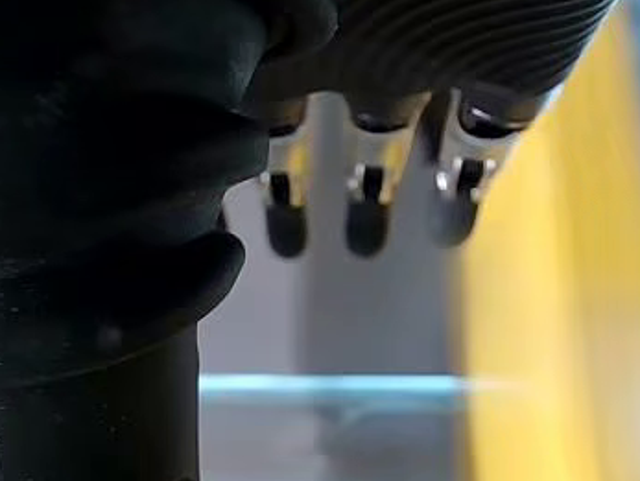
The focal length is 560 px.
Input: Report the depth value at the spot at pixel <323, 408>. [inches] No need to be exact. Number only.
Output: 31
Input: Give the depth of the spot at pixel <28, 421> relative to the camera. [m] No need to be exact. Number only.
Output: 0.06
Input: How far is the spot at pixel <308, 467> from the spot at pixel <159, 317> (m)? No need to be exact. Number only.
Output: 0.76
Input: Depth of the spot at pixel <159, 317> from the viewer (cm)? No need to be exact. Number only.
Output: 6
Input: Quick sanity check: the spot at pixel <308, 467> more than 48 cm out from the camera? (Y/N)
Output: Y
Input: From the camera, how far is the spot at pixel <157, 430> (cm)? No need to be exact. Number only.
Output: 7
